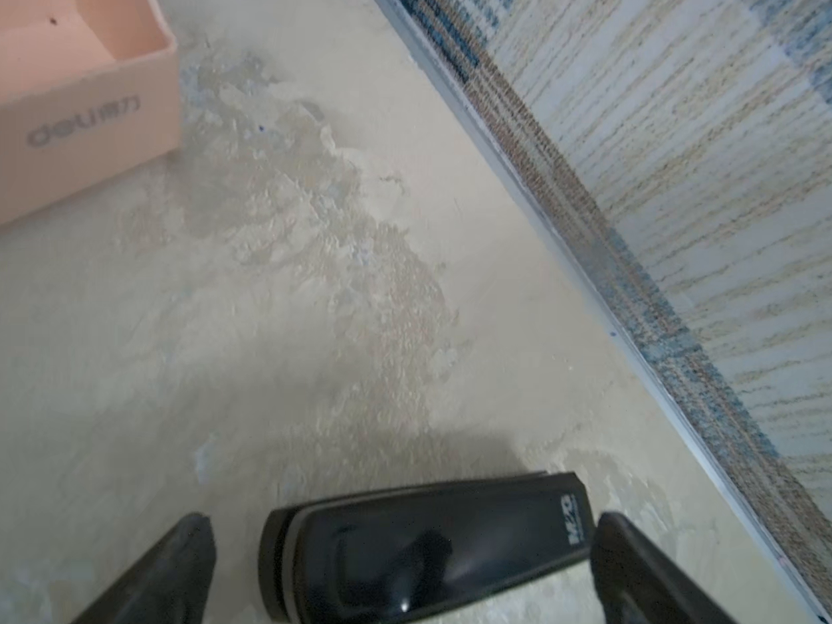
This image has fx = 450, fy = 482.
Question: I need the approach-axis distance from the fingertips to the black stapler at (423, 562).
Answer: 14 mm along the approach axis.

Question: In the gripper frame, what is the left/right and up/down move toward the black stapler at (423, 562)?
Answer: You'd move 5 mm right and 24 mm down.

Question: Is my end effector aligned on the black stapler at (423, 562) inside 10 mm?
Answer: no

